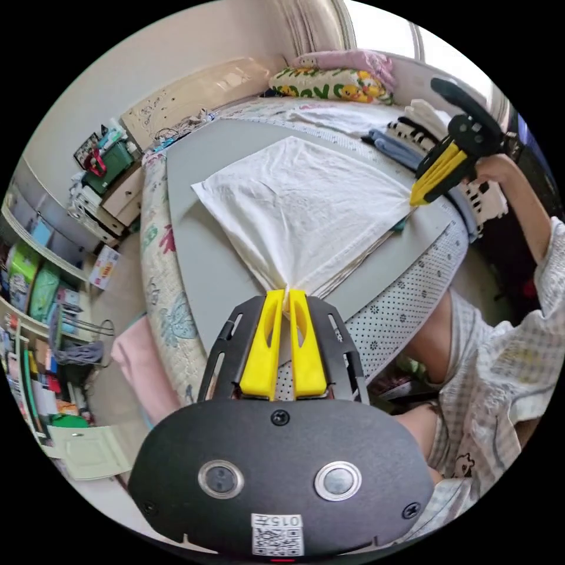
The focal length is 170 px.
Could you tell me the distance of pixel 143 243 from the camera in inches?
15.24

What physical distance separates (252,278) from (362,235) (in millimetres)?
176

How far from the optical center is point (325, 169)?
0.28 m

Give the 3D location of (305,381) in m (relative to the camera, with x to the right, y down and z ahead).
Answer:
(0.009, 0.040, 0.063)

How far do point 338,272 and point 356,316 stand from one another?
6.2 centimetres

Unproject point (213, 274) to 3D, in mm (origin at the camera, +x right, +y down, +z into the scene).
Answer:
(-115, -22, 258)

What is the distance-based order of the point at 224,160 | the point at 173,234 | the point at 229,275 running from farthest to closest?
1. the point at 224,160
2. the point at 173,234
3. the point at 229,275

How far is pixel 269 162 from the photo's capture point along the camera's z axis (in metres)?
0.33

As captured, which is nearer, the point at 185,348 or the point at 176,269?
the point at 185,348

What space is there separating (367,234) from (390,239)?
0.145 ft

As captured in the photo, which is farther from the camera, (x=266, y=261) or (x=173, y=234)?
(x=173, y=234)

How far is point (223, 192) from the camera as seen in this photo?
303mm

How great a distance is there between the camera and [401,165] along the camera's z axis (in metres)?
0.31

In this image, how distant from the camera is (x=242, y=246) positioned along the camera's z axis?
25.1 centimetres

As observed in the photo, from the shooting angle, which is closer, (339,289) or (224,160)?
(339,289)

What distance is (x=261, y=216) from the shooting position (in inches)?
10.26

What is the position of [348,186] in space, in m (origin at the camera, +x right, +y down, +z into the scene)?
(0.119, -0.185, 0.256)

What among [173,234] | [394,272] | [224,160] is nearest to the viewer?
[394,272]

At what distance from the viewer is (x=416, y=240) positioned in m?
0.21

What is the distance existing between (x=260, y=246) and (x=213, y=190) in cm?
21.1

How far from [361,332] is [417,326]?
10.2 cm

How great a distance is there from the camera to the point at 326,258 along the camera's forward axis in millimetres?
217

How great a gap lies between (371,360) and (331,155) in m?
0.42
